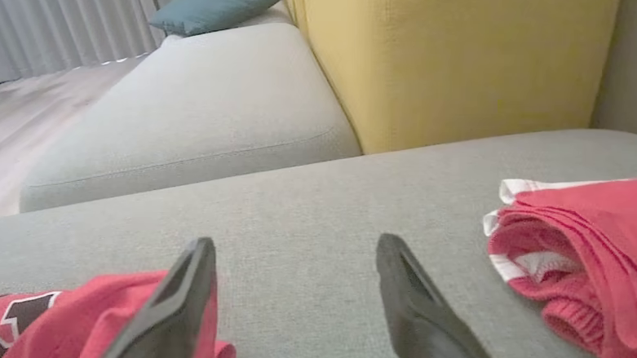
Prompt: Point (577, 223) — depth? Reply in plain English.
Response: The z-distance from the camera to point (577, 223) is 191 millimeters.

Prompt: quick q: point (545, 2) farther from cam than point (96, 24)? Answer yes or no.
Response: No.

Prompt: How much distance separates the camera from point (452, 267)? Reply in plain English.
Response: The picture puts point (452, 267) at a depth of 261 millimeters.

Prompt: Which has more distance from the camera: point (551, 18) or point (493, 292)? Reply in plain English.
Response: From the camera's viewpoint, the farther of point (493, 292) and point (551, 18) is point (551, 18).

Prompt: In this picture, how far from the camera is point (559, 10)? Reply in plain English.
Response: The camera is separated from point (559, 10) by 493 millimeters.

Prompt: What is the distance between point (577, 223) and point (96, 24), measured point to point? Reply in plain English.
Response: The 3D distance between point (577, 223) and point (96, 24) comes to 3960 millimeters.

